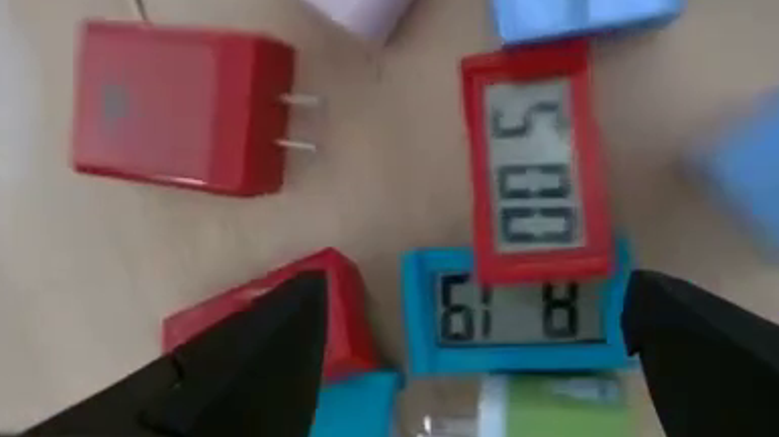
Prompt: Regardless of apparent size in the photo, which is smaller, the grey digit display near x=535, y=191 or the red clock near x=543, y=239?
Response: the grey digit display

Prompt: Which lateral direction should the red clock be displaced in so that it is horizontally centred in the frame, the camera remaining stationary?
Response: left

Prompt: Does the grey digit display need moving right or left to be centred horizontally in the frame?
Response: left

